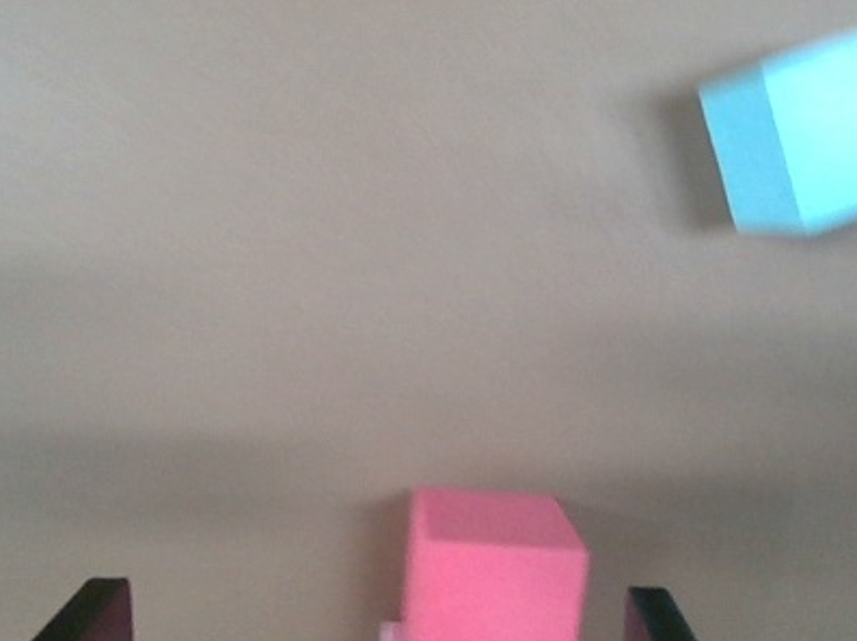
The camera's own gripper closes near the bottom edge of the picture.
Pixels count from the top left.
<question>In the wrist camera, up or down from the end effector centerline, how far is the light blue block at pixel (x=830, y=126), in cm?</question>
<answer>up 11.5 centimeters</answer>
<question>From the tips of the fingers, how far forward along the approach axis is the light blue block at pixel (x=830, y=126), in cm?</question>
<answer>approximately 13.2 centimeters</answer>
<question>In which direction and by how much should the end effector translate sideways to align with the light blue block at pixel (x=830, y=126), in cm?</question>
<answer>right 14.6 centimeters</answer>
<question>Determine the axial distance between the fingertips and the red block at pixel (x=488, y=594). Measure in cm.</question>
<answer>approximately 11.6 centimeters</answer>
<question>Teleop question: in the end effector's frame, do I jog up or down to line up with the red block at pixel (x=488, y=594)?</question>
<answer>down</answer>
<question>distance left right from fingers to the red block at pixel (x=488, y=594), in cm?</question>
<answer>right 2.9 centimeters</answer>
